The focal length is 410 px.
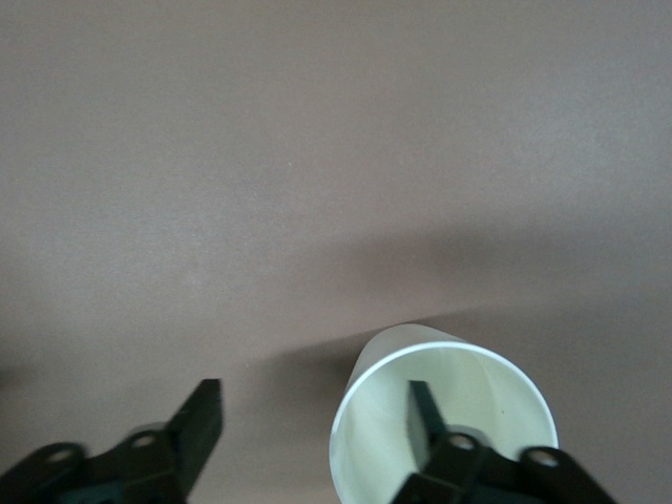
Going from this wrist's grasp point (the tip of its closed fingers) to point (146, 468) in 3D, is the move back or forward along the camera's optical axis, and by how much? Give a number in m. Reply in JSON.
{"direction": "back", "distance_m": 0.064}

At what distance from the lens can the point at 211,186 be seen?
21.7cm

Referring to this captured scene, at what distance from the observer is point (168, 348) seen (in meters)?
0.220

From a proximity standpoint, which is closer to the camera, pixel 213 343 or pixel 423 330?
pixel 423 330

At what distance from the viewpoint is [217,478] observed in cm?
22.2

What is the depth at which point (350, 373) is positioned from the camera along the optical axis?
21.9cm

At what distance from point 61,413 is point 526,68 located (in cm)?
31.3

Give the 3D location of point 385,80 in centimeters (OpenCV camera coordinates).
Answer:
(2.5, -9.3, 21.4)

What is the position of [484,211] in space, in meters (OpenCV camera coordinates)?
(0.077, -0.024, 0.215)

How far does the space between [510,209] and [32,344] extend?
0.886ft

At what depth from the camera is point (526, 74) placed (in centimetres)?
21.2

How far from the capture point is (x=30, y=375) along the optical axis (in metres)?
0.222

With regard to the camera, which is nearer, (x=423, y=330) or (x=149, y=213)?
(x=423, y=330)

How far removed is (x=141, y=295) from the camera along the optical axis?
0.220m

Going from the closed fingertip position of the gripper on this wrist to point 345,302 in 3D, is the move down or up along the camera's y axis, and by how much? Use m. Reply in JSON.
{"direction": "up", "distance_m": 0.037}

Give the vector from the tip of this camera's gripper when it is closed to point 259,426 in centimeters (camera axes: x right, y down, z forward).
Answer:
(-3.3, 3.1, 5.7)

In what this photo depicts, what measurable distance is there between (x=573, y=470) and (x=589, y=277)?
145 millimetres

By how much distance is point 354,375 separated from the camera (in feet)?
0.528

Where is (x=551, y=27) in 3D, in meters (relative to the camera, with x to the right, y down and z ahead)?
(0.111, -0.120, 0.211)

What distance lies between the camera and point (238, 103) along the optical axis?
0.215 m

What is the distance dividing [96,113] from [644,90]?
0.955ft

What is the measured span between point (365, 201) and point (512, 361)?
117 millimetres

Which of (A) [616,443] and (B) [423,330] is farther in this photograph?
(A) [616,443]

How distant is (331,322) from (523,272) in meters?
0.106

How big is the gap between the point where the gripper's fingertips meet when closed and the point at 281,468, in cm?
8.1
